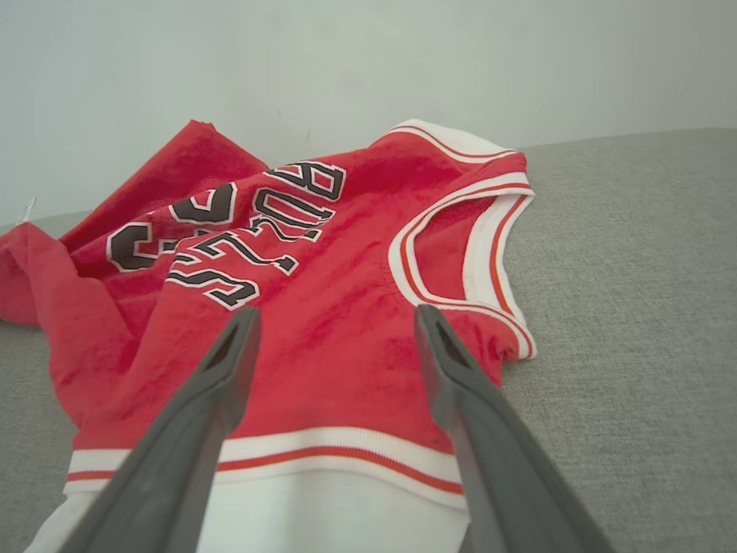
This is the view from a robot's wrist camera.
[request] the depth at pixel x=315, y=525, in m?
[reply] Around 0.128 m.
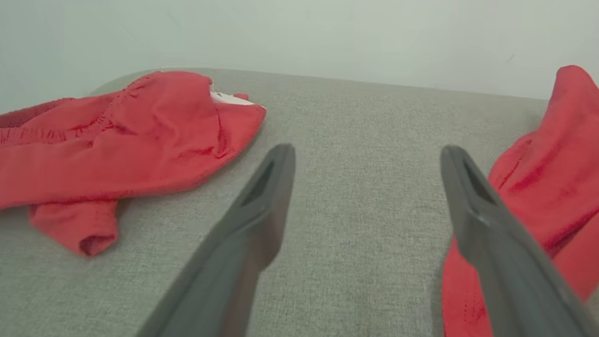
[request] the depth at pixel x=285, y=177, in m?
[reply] Around 0.099 m.
